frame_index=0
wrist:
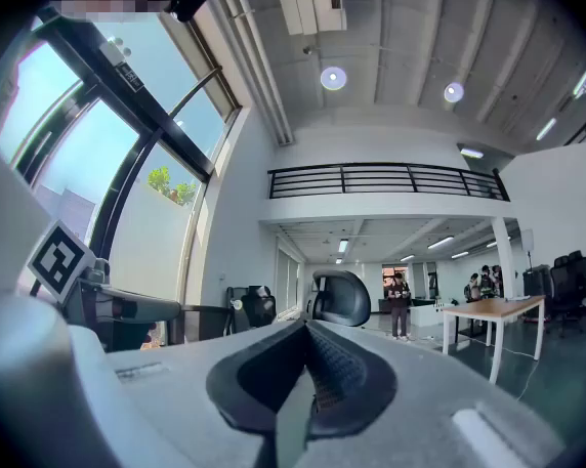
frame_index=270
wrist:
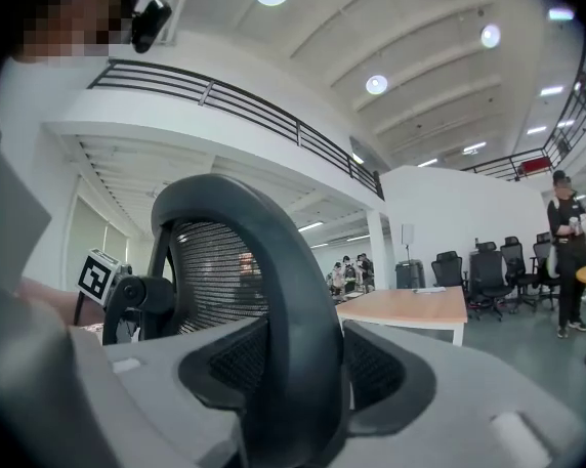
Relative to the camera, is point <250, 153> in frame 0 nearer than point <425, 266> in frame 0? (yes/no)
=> yes
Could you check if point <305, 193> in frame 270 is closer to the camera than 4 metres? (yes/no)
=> yes
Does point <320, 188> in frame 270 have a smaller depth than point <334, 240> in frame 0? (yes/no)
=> yes
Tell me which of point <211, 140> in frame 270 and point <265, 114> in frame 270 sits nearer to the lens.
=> point <211, 140> in frame 270
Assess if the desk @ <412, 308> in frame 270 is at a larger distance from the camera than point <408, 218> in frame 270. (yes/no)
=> no
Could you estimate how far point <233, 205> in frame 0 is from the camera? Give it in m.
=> 2.2 metres
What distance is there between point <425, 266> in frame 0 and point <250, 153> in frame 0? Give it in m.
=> 8.4 metres
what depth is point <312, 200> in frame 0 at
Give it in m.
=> 2.8 metres
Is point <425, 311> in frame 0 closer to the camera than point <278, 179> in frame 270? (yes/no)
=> no
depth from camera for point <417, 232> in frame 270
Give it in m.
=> 3.1 metres
